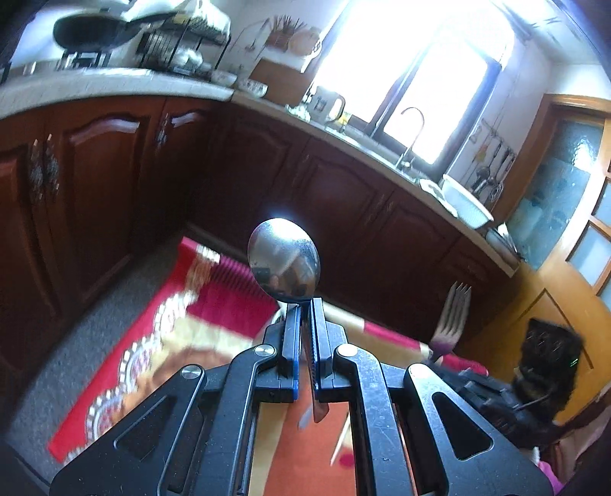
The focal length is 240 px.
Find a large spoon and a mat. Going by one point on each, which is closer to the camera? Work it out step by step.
Large spoon: pixel (283, 260), depth ≈ 10.9 cm
Mat: pixel (172, 343), depth ≈ 28.7 cm
Compare the depths: 10.9 < 28.7
Closer: large spoon
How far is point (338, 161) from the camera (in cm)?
90.5
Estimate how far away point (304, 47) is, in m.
1.056
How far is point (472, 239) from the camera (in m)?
0.925
